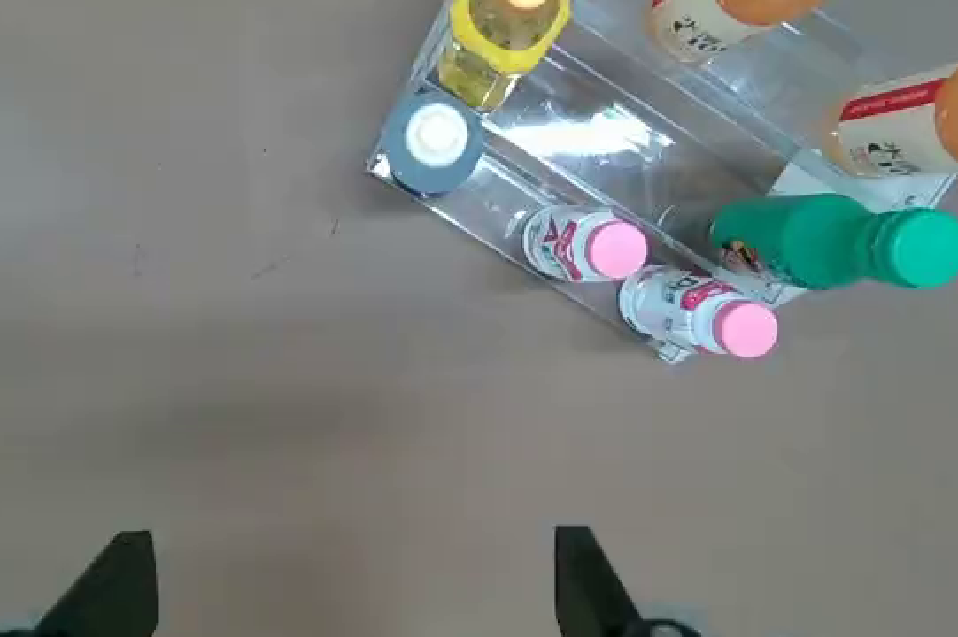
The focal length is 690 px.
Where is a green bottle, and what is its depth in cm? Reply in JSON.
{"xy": [824, 241], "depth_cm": 43.1}
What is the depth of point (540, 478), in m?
0.690
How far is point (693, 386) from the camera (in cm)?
67.8
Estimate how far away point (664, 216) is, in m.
0.581
